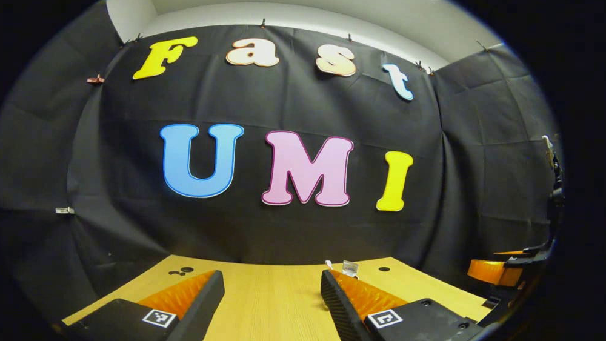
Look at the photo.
The Euclidean distance from the surface at <314, 187> to the surface at <203, 180> measures 41.6 cm.
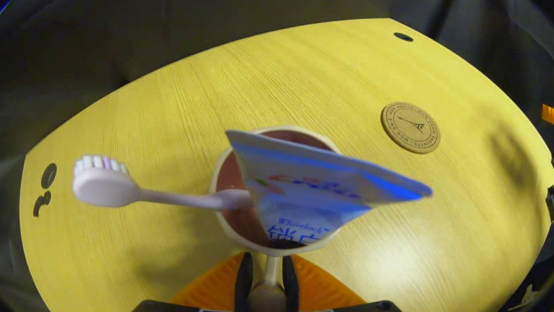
The Euclidean distance from the surface at <298, 11> to the surface at <201, 155> measures 41.1 cm.
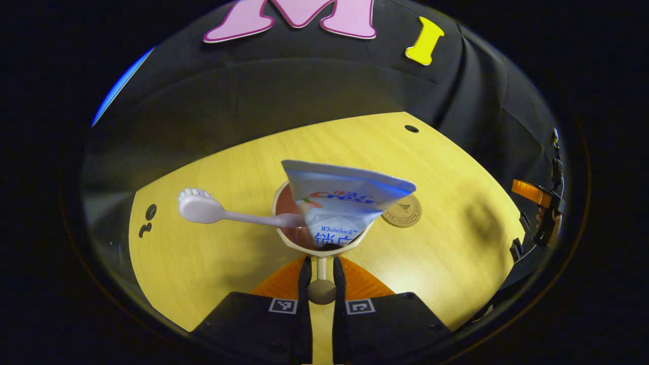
The Euclidean distance from the surface at <407, 250> to the surface at <276, 281> measures 23.1 cm.
